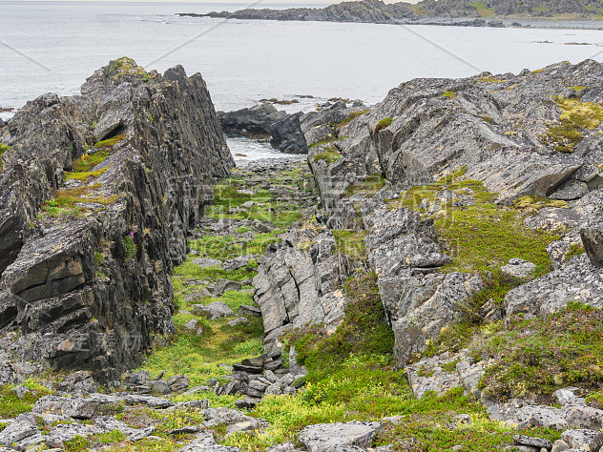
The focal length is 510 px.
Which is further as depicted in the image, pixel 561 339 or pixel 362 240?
pixel 362 240

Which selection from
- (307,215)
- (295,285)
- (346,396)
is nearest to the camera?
(346,396)

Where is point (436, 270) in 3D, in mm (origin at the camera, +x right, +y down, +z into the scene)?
(6003, 1969, 22748)

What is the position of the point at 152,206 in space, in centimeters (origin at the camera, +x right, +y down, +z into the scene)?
(-1175, -155, 4057)

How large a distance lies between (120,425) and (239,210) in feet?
150

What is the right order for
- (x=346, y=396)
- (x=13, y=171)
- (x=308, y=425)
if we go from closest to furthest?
(x=308, y=425) → (x=346, y=396) → (x=13, y=171)

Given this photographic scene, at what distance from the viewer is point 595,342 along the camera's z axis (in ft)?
50.1

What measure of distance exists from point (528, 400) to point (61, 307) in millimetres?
19649

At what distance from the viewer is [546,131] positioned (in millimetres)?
44108

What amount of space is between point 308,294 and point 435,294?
12002 mm

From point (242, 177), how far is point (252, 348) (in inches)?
2028

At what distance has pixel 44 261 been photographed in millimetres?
23429

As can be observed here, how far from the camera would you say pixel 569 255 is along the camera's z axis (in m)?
20.7

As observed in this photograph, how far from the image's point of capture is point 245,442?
14668mm

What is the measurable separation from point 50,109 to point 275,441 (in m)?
38.4

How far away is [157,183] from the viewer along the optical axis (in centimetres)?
4576

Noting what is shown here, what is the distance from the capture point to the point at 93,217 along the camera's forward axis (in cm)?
2734

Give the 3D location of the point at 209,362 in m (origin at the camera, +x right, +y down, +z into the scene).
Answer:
(-5.18, 7.70, 29.10)

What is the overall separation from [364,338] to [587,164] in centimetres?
1779

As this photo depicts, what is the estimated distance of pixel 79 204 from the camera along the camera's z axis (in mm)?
29458

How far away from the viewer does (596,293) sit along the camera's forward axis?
17.1m

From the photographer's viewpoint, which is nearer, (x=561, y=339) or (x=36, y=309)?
(x=561, y=339)

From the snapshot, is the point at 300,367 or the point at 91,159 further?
the point at 91,159
